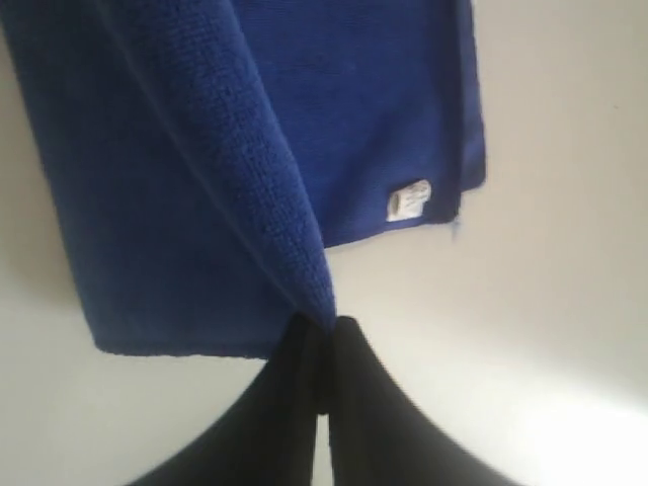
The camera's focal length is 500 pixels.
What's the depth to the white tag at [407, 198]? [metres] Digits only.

0.278

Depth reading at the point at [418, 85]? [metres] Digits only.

0.275

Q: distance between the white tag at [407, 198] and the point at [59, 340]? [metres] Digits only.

0.180

